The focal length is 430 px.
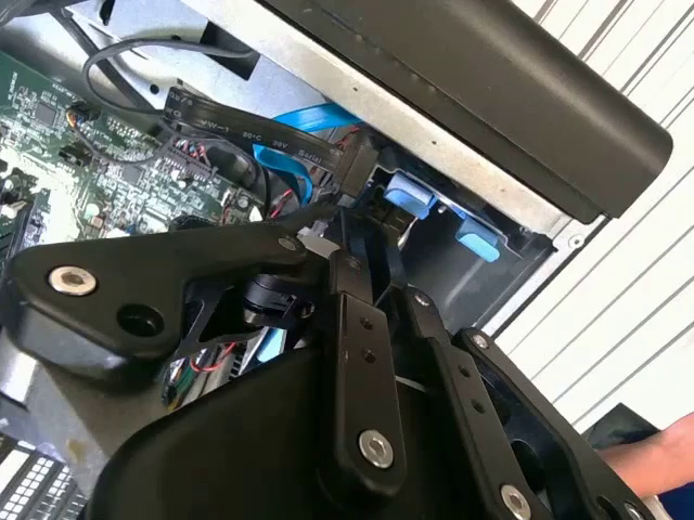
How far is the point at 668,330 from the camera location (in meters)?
0.366

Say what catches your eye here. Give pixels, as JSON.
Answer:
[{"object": "flat black disk wire", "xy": [248, 135]}, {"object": "blue wire", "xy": [313, 120]}]

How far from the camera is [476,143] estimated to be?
0.427ft

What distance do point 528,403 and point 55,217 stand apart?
32.3 cm

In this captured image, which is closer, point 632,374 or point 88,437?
point 88,437

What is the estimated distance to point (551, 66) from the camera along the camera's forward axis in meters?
0.124

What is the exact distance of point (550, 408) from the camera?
102 mm

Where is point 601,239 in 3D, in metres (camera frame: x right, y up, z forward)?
(0.197, 0.014, 0.328)

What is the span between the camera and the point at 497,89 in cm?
12.3

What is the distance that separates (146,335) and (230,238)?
0.037 meters

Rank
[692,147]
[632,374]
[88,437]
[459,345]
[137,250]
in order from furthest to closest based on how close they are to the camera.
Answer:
[632,374] → [692,147] → [459,345] → [137,250] → [88,437]

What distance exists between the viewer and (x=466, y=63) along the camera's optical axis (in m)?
0.120

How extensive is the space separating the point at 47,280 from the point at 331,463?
0.053 metres

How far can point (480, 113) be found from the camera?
125 mm

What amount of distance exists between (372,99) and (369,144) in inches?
0.64

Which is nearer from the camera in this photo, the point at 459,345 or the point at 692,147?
the point at 459,345

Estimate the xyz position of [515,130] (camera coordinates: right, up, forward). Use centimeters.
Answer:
(5.1, 3.8, 12.8)

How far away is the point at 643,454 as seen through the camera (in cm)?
56.6
